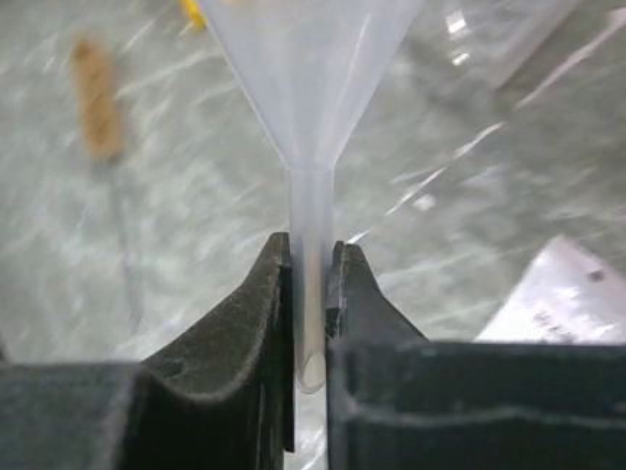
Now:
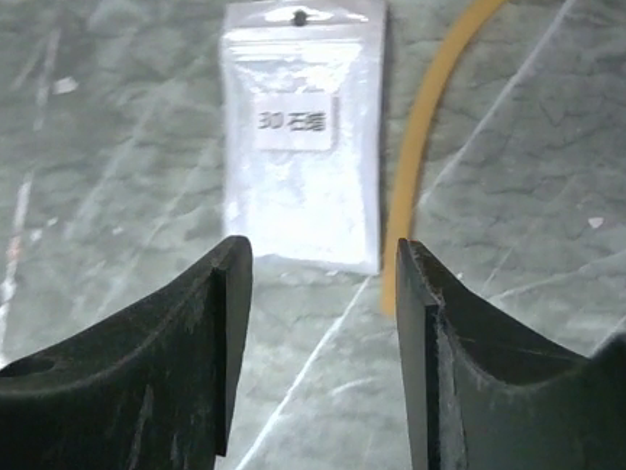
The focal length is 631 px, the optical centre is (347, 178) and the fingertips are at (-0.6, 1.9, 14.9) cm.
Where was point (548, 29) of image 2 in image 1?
out of view
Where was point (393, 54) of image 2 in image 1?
out of view
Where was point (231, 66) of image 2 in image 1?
[536, 271]
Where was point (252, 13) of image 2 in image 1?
[569, 250]
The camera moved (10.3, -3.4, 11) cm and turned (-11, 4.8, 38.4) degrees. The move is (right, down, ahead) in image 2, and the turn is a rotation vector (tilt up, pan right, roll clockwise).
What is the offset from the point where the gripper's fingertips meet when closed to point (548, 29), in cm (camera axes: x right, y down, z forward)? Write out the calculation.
Same point in image 1: out of view, so can't triangulate
Depth by eye ≈ 20.7 cm
Right of the camera = (x - centre x) · depth / focal length = (548 - 347) · 20.7 / 631 = 6.6 cm
Down from the camera = (y - centre y) · depth / focal length = (29 - 178) · 20.7 / 631 = -4.9 cm
Offset = (right, down, depth) - fingertips = (6.6, -4.9, 20.7) - (-0.6, 1.9, 14.9) = (7.2, -6.8, 5.8) cm
Between the fingers? no
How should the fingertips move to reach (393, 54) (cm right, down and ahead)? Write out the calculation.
Same point in image 1: out of view, so can't triangulate
Depth by eye ≈ 21.8 cm
Right of the camera = (x - centre x) · depth / focal length = (393 - 347) · 21.8 / 631 = 1.6 cm
Down from the camera = (y - centre y) · depth / focal length = (54 - 178) · 21.8 / 631 = -4.3 cm
Offset = (right, down, depth) - fingertips = (1.6, -4.3, 21.8) - (-0.6, 1.9, 14.9) = (2.2, -6.2, 6.9) cm
Between the fingers? no
